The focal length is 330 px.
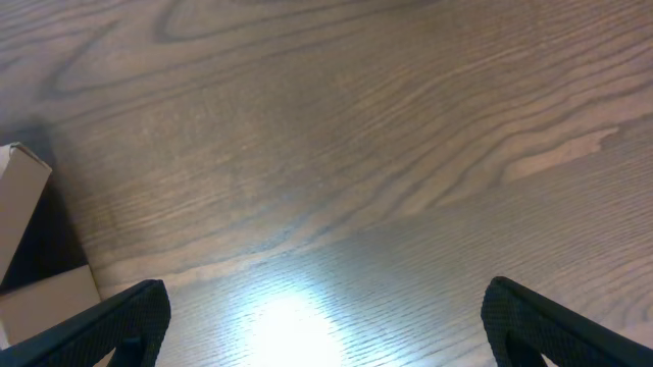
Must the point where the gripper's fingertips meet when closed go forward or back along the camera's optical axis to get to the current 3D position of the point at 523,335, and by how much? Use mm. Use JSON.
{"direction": "back", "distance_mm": 19}

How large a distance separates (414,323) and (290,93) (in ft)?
0.88

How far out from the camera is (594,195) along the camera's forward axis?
326 mm

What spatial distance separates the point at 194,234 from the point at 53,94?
0.685 feet

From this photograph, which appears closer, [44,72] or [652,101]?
[652,101]

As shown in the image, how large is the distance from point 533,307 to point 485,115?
0.29 m

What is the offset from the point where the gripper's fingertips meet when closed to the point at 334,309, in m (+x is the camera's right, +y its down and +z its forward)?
(0.011, 0.098, 0.249)

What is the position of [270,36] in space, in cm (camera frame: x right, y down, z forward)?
(-5.3, -14.6, 33.1)

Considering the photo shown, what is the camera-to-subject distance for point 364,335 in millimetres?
344

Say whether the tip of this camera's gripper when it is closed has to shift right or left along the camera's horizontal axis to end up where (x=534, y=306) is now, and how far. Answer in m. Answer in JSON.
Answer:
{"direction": "right", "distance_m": 0.048}

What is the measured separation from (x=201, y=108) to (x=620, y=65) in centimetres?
41.5

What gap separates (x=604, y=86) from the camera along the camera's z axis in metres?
0.32

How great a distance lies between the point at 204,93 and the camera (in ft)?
1.10

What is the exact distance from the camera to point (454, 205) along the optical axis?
332 mm

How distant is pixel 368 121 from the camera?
331 millimetres

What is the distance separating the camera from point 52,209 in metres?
0.35

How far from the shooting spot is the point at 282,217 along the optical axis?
341 mm

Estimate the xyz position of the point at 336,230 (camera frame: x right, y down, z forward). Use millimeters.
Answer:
(13, 50, 339)

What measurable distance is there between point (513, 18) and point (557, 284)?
10.60 inches

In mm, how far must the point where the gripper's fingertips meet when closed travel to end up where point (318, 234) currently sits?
246

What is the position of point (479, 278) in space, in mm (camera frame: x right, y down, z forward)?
(158, 99, 336)

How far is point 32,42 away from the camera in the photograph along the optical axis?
34.1 cm

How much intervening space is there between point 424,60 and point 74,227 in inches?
15.91
